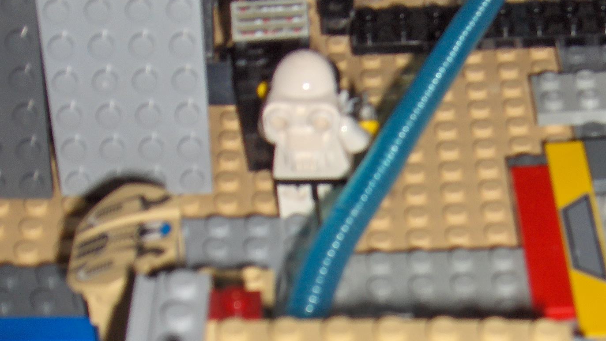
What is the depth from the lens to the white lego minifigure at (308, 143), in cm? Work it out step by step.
Opposite edges: (280, 60), (312, 211)
Real span across the line of sight ≈ 3.1 cm
Apparent span = sqrt((312 - 280)^2 + (211 - 60)^2) = 154 px
Focal length ≈ 1600 px
Distance = focal length * real span / apparent span = 1600 * 3.1 / 154 = 32.2 cm
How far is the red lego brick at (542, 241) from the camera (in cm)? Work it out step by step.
Opposite edges: (528, 164), (556, 319)
Real span across the line of sight ≈ 3.2 cm
Apparent span = sqrt((556 - 528)^2 + (319 - 164)^2) = 158 px
Distance = focal length * real span / apparent span = 1600 * 3.2 / 158 = 32.4 cm
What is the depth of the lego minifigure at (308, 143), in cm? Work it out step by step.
Opposite edges: (281, 60), (314, 209)
Real span across the line of sight ≈ 3.0 cm
Apparent span = sqrt((314 - 281)^2 + (209 - 60)^2) = 153 px
Distance = focal length * real span / apparent span = 1600 * 3.0 / 153 = 31.4 cm
